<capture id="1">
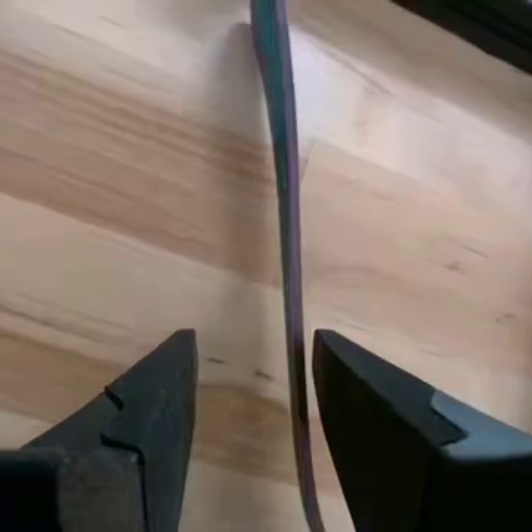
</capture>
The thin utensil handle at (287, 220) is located 0.03m from the end effector's fingertips.
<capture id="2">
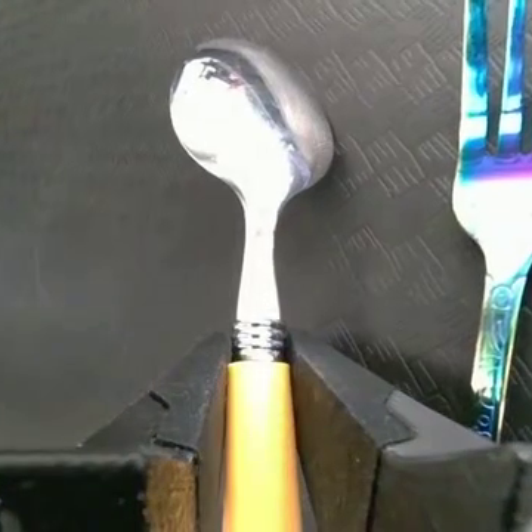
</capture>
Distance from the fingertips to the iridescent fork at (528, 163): 0.07m.
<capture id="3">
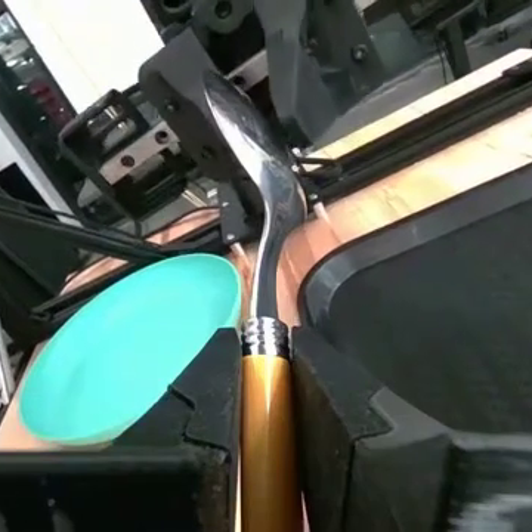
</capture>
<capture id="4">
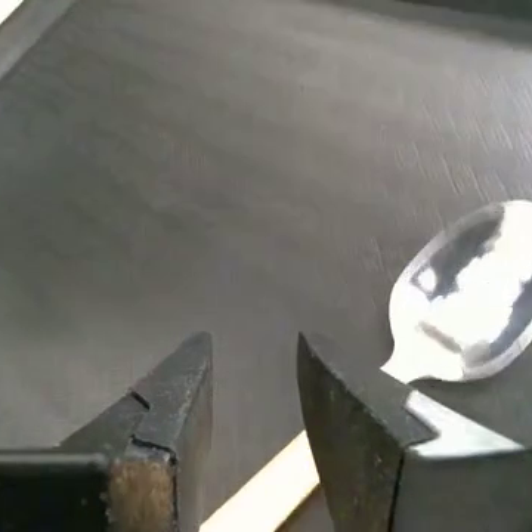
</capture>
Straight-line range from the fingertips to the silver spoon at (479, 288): 0.10m.
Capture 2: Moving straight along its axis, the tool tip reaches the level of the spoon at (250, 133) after 0.02m.
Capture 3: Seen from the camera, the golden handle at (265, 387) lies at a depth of 0.09m.
